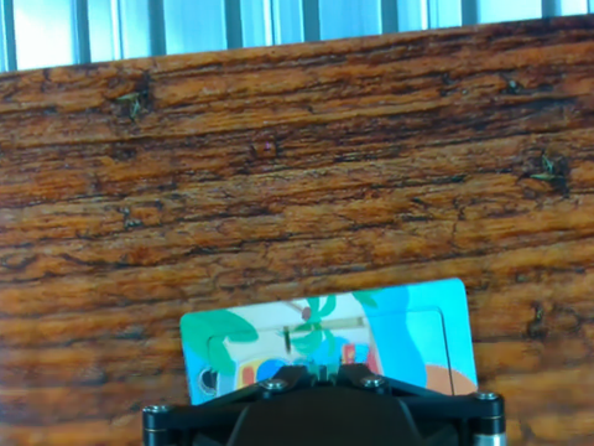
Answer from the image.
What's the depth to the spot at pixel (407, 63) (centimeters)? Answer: Roughly 28.4 cm.
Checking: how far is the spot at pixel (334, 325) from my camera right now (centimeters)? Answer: Roughly 28.8 cm.
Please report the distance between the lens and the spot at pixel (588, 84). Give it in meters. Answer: Roughly 0.275 m.
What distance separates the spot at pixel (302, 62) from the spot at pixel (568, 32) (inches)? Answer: Roughly 5.3 in.
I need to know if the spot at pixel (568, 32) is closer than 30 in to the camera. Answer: Yep.
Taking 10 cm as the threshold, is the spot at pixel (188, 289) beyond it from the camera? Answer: Yep.
